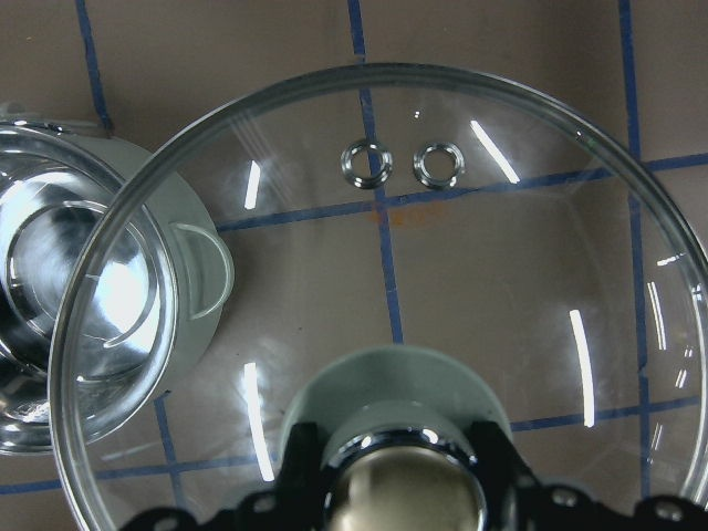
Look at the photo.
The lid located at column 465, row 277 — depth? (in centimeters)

48.6 cm

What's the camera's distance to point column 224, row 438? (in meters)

0.514 m

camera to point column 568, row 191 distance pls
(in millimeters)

473 mm

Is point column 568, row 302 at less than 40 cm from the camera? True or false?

false

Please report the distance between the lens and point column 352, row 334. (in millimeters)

496 mm

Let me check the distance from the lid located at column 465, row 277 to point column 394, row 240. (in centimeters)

7.6 cm

